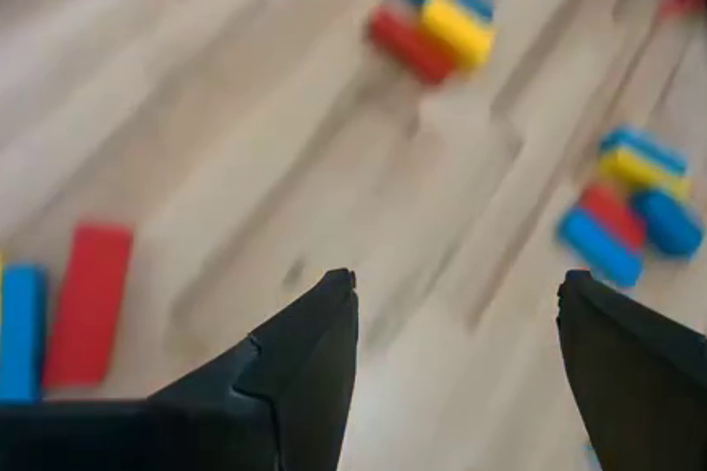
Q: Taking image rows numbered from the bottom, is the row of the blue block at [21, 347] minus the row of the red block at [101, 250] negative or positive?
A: negative
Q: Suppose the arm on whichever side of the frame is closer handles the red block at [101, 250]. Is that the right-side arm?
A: no
